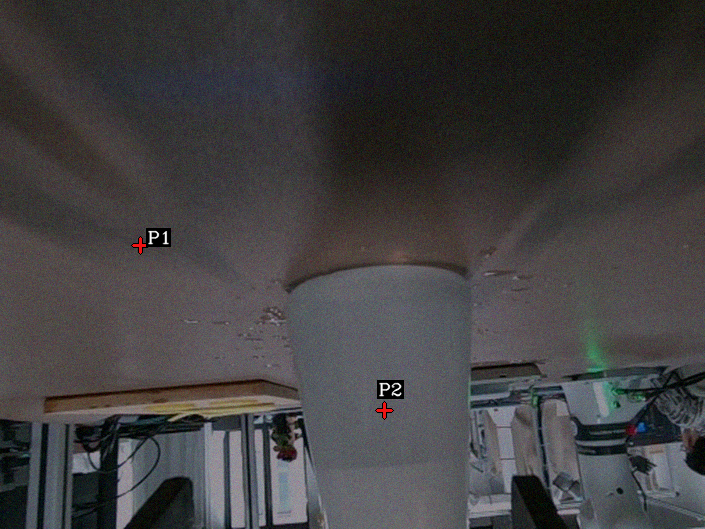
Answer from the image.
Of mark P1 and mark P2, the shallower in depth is mark P1.
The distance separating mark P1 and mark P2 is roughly 88 mm.
